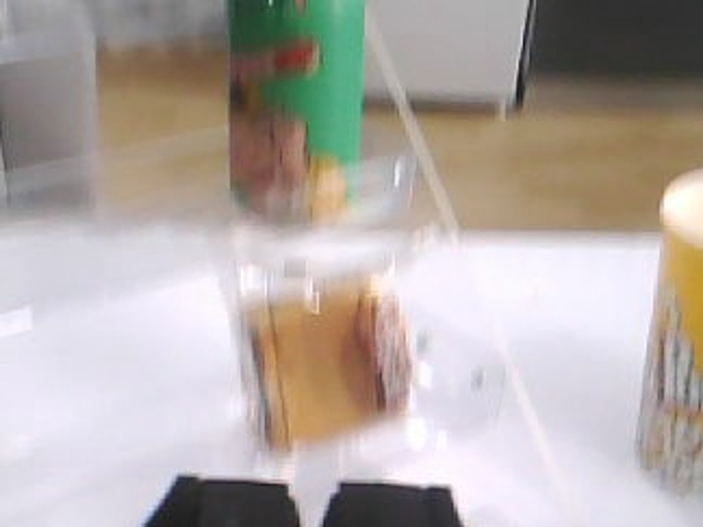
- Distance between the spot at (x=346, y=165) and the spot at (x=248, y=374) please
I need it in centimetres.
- Just about 11.2 centimetres.
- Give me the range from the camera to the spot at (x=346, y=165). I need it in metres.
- Estimated at 0.518 metres.
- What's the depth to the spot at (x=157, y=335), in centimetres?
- I'd estimate 79.2 centimetres.
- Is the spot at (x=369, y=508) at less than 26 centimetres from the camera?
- Yes.
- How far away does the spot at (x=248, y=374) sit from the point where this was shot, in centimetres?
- 48.8 centimetres.
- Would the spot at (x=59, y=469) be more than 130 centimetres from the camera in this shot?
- No.
